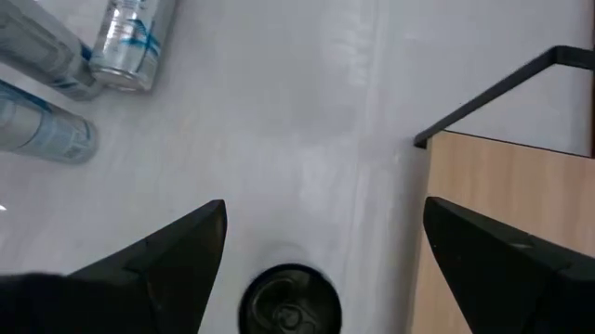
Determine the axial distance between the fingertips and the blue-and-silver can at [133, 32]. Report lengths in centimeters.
Still 22.3 cm.
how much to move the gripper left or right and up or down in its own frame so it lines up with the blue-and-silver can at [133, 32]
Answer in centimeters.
It's 17.0 cm left and 7.7 cm up in the gripper's frame.
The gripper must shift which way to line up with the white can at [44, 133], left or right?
From what I can see, left.
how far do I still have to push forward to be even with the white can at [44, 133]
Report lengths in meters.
Still 0.153 m.
